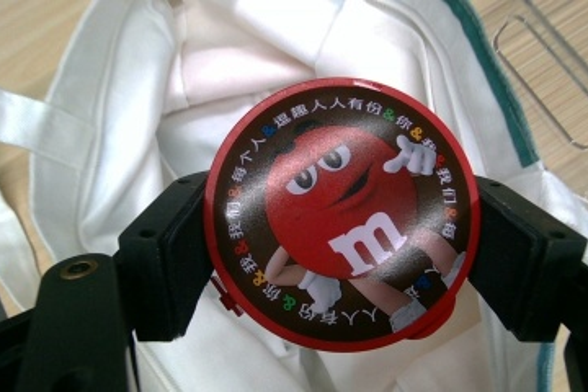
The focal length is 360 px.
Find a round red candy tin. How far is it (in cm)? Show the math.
Pixel: (342, 214)
Endpoints: (204, 214), (479, 214)
Size in the image = 479 - 204 = 275 px
Actual size ≈ 6.5 cm
Distance from the camera = focal length * actual size / size in the image = 360 * 6.5 / 275 = 8.5 cm
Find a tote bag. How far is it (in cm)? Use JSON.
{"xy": [170, 66], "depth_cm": 22.6}
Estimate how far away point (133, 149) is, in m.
0.20
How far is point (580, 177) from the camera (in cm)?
23.9
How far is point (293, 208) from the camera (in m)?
0.08
